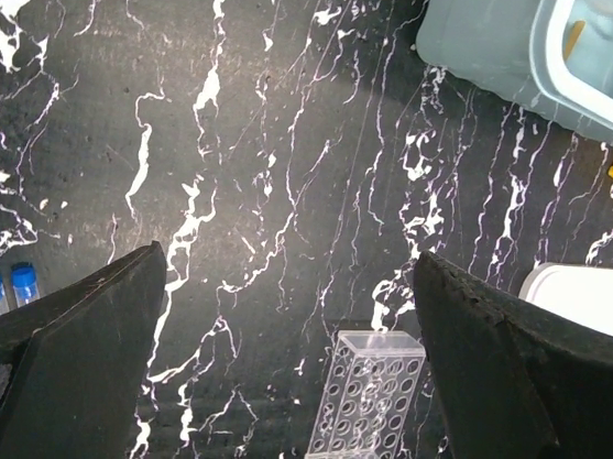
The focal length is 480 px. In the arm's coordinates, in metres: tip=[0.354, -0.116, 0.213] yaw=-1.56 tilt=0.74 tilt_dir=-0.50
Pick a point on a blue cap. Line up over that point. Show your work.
Blue cap: pixel (24, 274)
Spot straight below the gripper: (169, 160)
Error right in the image: about -0.094 m
Error up in the image: about -0.065 m
Image right, in the arm's axes = (cos(yaw), sin(yaw)) = (cos(-1.56), sin(-1.56)) = (0.011, -1.000)
Image up, in the arm's axes = (-sin(yaw), cos(yaw)) = (1.000, 0.011)
Move = error right * image right + error up * image up = -0.094 * (0.011, -1.000) + (-0.065) * (1.000, 0.011) = (-0.066, 0.093) m
Goal = tip + move = (0.354, -0.116) + (-0.066, 0.093) = (0.288, -0.023) m
Length of the move = sqrt((-0.066)^2 + 0.093^2) = 0.114 m
Already lined up (within 0.02 m)? 0.114 >= 0.02, so no
